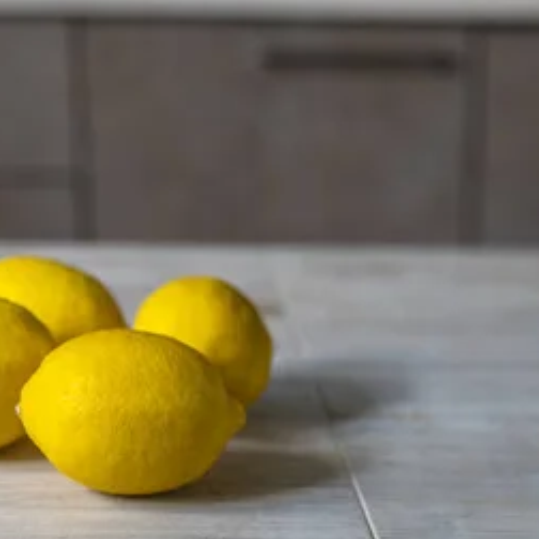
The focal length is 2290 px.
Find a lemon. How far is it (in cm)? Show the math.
Location: (129, 411)
Edges: (20, 401), (242, 424)
Span in the image = √((242 - 20)² + (424 - 401)²) = 223 px
Real span ≈ 8.7 cm
Depth = focal length · real span / span in the image = 2290 · 8.7 / 223 = 89.3 cm
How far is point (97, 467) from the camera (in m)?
0.89
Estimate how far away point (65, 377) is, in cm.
89.4
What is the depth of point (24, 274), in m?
0.96
